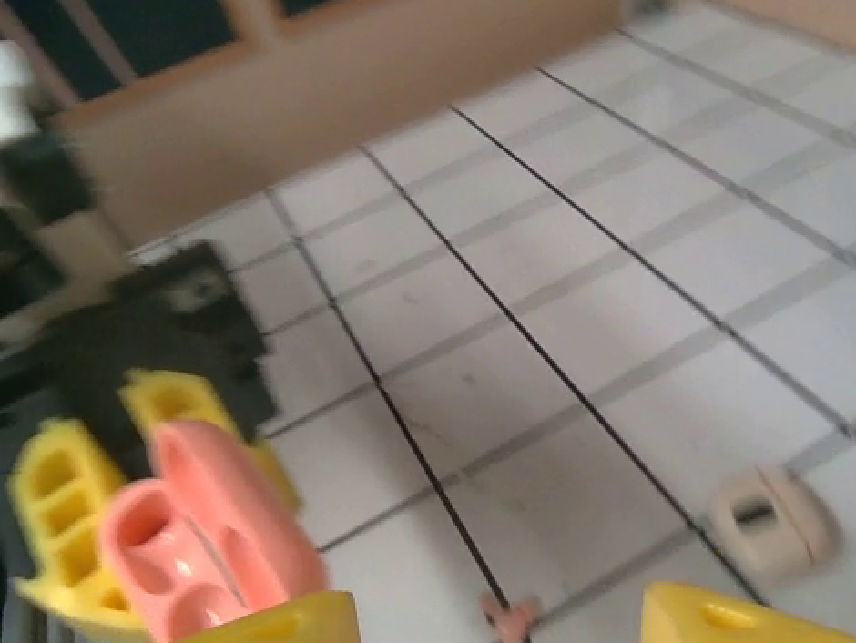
**Question:** Wedging a spacer between the pale beige earbud @ (771, 520) and the tiny pinkish earbud @ (510, 614), should it be placed just right or left of the pale beige earbud @ (771, 520) in the image?
**Answer:** Left

**Question:** If the arm must grab whichever item is horizontally nearer the left edge of the image, which does it take, the tiny pinkish earbud @ (510, 614) or the pale beige earbud @ (771, 520)?
**Answer:** The tiny pinkish earbud

